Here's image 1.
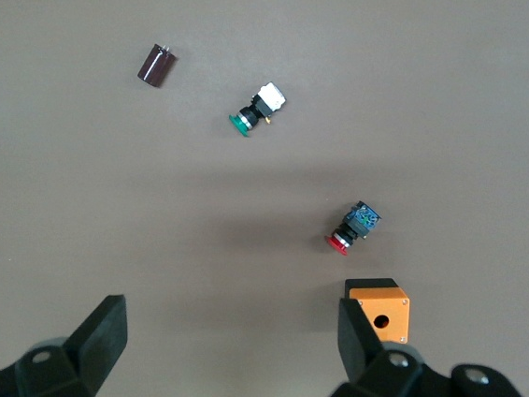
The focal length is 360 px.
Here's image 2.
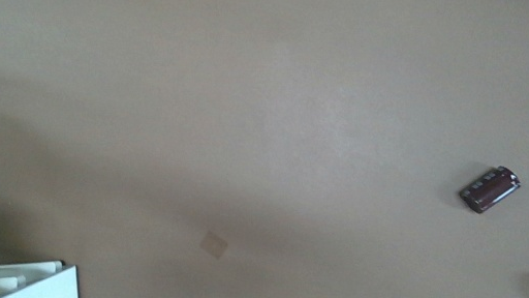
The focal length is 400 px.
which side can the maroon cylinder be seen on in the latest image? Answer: right
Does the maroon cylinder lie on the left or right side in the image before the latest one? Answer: left
